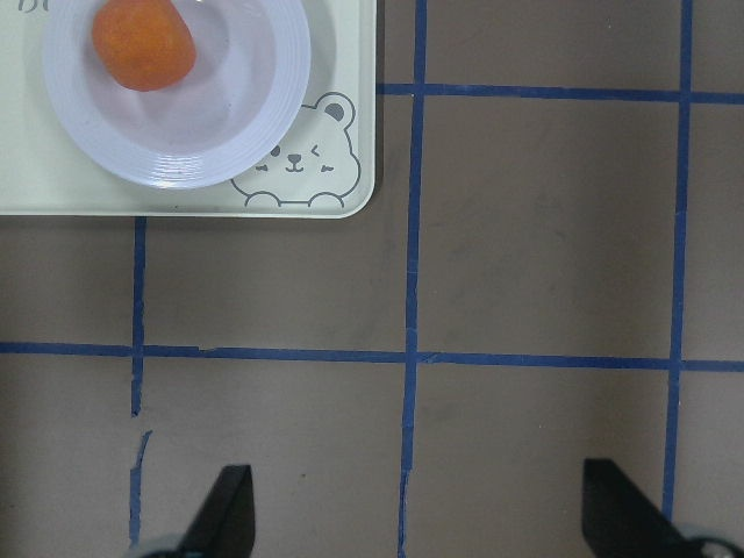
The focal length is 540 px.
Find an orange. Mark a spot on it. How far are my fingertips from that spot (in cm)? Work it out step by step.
Where the fingertips would meet: at (414, 473), depth ≈ 16.0 cm
Orange: at (143, 43), depth ≈ 40.6 cm
Forward = object depth − fingertip depth = 40.6 − 16.0 = 24.6 cm
Right of the fingertips ≈ -18.5 cm
Down from the fingertips ≈ -23.5 cm
Straight-line distance = √(forward² + right² + down²) = √(24.6² + (-18.5)² + (-23.5)²) = 38.7 cm
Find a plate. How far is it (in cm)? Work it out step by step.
Position in the image: (194, 133)
Edges: (49, 94), (303, 94)
Size in the image = 303 − 49 = 254 px
True size ≈ 21.4 cm
Distance = focal length × true size / size in the image = 540 × 21.4 / 254 = 45.5 cm
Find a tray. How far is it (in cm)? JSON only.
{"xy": [50, 179], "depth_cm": 48.0}
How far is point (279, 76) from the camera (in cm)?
46.9
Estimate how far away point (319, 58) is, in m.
0.476
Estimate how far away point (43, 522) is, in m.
0.488
